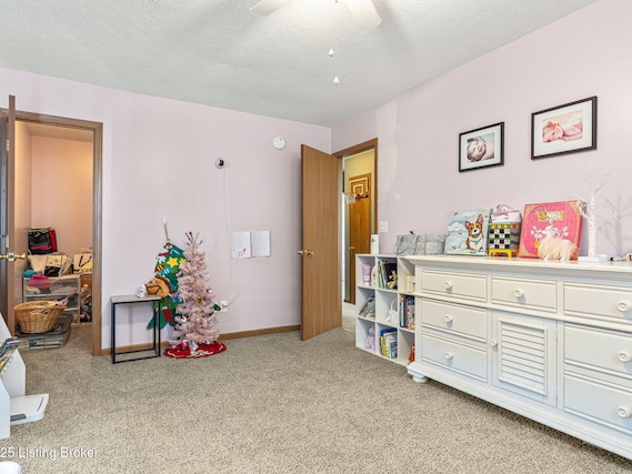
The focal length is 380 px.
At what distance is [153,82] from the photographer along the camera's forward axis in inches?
138

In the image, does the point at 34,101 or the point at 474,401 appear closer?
the point at 474,401

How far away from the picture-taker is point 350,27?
2.51m

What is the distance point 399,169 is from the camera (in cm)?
371

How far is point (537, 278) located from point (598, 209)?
2.02ft

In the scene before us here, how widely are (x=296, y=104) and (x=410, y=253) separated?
1979 millimetres

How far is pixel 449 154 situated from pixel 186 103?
2680 millimetres

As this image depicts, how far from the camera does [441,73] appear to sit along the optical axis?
320 cm

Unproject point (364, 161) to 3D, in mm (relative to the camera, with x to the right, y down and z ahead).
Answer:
(753, -1153, 5817)

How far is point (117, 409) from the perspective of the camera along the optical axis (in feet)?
8.06

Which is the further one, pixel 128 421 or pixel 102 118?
pixel 102 118

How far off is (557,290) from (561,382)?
1.54 feet

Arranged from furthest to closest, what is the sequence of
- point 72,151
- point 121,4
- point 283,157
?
point 72,151 > point 283,157 > point 121,4

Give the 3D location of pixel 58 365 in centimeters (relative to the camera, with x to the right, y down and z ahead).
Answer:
(-218, 109, 332)

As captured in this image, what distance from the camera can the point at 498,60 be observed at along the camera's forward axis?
276 cm

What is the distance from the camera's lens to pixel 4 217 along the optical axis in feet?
10.8

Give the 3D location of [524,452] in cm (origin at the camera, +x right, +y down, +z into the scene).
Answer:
(104, 107, 186)

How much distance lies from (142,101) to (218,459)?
3.31 meters

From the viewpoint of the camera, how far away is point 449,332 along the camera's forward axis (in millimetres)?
2545

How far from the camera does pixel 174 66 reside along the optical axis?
315 cm

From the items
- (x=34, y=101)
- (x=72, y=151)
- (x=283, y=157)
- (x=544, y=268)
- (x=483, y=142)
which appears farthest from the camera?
(x=72, y=151)

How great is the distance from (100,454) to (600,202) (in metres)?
3.03

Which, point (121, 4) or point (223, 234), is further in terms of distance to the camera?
point (223, 234)
